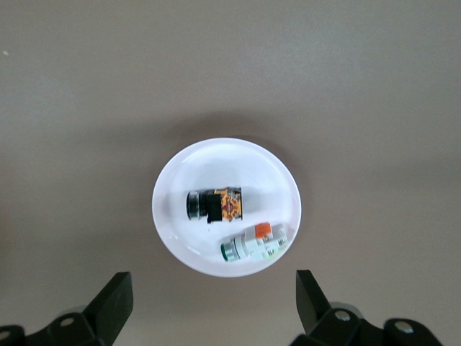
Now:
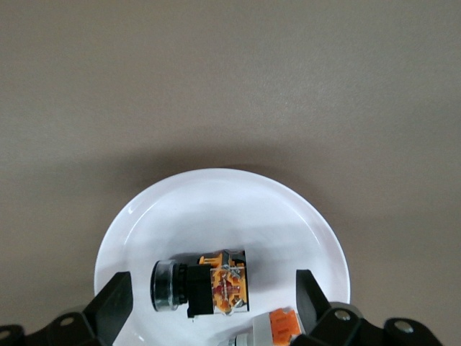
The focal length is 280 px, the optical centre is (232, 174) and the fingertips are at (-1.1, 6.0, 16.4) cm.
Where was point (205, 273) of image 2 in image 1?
[217, 198]
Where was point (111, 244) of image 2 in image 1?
[161, 182]
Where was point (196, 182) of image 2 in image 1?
[212, 146]
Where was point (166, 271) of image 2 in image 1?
[194, 197]
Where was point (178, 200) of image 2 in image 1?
[201, 156]
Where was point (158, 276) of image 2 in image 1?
[190, 200]
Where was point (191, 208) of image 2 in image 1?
[209, 161]
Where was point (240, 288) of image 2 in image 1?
[237, 207]
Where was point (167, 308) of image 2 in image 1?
[196, 218]
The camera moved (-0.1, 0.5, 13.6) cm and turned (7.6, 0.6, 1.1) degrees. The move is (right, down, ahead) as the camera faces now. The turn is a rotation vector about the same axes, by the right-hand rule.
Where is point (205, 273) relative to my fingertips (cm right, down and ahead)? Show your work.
Same point in image 1: (217, 198)
Lens distortion: small
Without the rotation = (217, 198) rotated by (-7.6, -0.6, -1.1) degrees = (215, 236)
Parallax in y = 236 - 273 = -37 px
Pixels from centre = 236 - 174 = 62 px
Depth = (focal length * move down - pixels from centre * move ahead) / parallax = (280 * 0.5 - 62 * 13.6) / (-37) = (140 - 843.2) / (-37) = -703.2 / (-37) = 19.0 cm
Right of the camera = (x - centre x) * depth / focal length = (205 - 232) * 19.0 / 280 = -1.8 cm
Down from the camera = (y - centre y) * depth / focal length = (273 - 174) * 19.0 / 280 = 6.7 cm
From the fingertips = (right, down, depth) - fingertips = (-1.8, 6.7, 19.0) - (-1.1, 6.0, 16.4) = (-0.7, 0.7, 2.6) cm
Is that point where the fingertips would close? no
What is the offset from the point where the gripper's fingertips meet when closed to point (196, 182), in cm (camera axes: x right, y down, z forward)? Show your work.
Same point in image 1: (212, 146)
Lens distortion: small, but the parallax is too slight for a reliable depth
Depth: about 19.8 cm
Right of the camera = (x - centre x) * depth / focal length = (196 - 232) * 19.8 / 280 = -2.5 cm
Down from the camera = (y - centre y) * depth / focal length = (182 - 174) * 19.8 / 280 = 0.6 cm
From the fingertips = (right, down, depth) - fingertips = (-2.5, 0.6, 19.8) - (-1.1, 6.0, 16.4) = (-1.4, -5.4, 3.4) cm
Is that point where the fingertips would close? no
